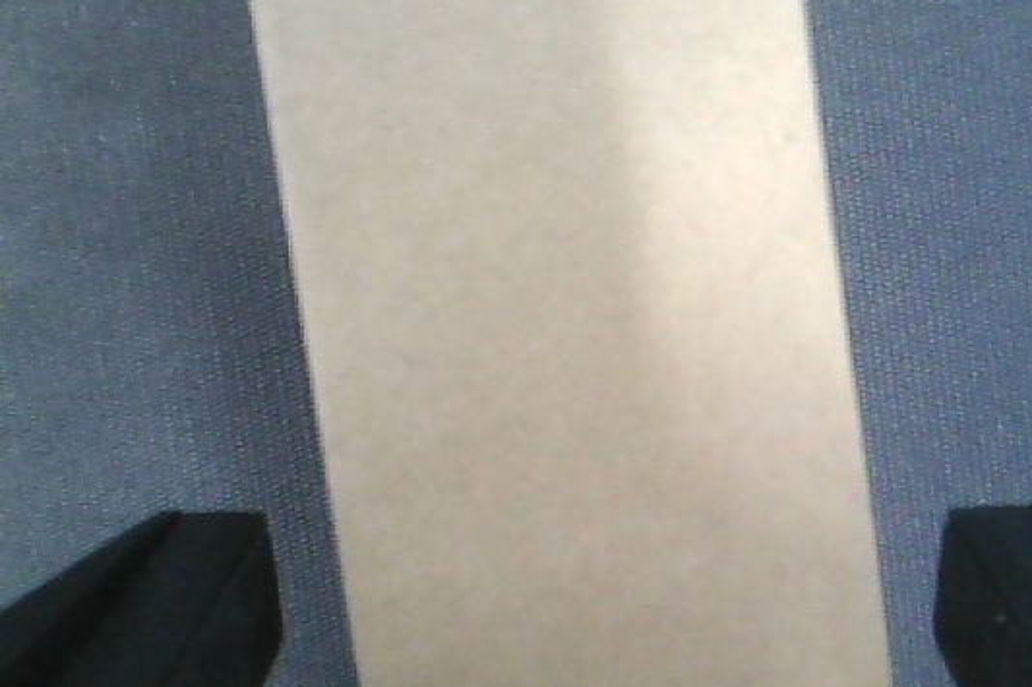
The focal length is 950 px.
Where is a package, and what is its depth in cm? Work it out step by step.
Pixel: (564, 320)
Endpoints: (309, 372), (841, 302)
Size in the image = √((841 − 309)² + (372 − 302)²) = 537 px
Actual size ≈ 5.5 cm
Distance from the camera = focal length × actual size / size in the image = 950 × 5.5 / 537 = 9.7 cm
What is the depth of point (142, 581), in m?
0.091
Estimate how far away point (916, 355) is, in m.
0.246
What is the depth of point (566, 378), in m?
0.095
